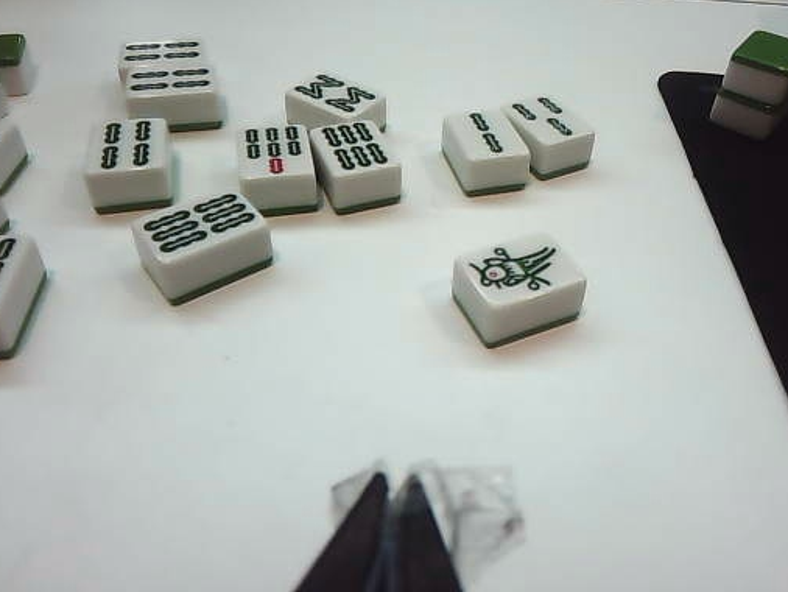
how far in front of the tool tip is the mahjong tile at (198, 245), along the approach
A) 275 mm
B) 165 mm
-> B) 165 mm
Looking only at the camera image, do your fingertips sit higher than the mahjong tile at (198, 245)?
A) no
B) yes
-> A) no
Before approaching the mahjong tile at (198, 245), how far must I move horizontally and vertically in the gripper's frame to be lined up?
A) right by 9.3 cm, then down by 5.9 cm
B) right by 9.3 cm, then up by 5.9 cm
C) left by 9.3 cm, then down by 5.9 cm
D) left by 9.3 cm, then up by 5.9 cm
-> C) left by 9.3 cm, then down by 5.9 cm
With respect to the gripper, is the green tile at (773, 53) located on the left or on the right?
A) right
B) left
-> A) right
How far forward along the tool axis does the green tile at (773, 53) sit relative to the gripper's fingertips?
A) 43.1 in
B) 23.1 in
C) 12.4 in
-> C) 12.4 in
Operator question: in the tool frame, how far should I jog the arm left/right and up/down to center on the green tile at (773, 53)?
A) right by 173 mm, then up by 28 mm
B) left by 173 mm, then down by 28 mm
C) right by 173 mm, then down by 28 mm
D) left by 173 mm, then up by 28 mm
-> C) right by 173 mm, then down by 28 mm
